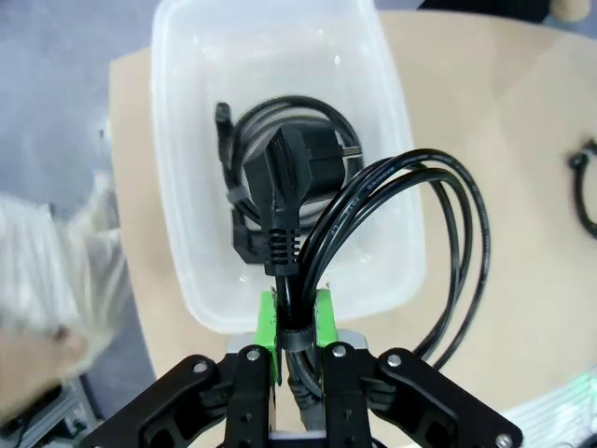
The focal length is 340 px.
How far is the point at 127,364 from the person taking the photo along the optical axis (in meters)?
1.275

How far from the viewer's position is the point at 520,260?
1.295ft

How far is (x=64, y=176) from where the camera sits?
1.258 meters

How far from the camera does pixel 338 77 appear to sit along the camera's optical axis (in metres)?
0.373

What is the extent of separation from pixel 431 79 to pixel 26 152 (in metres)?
1.748

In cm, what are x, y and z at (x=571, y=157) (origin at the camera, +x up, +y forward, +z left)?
(10.9, 37.9, -41.1)

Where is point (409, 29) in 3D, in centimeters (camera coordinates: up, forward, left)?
(26.8, 38.0, -15.1)

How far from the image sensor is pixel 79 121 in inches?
49.35

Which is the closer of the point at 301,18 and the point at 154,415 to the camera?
the point at 154,415

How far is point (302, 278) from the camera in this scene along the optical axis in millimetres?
138

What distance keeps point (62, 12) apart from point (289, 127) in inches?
79.64

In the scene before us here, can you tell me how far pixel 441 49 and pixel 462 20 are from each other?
73 millimetres

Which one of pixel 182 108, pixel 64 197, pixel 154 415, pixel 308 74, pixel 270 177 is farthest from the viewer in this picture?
pixel 64 197

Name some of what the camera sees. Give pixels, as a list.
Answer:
- cord [284,281]

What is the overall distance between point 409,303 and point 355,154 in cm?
19.5

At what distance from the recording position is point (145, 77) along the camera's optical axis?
378mm

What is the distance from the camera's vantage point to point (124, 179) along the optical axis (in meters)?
0.382

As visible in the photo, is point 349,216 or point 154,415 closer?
point 154,415
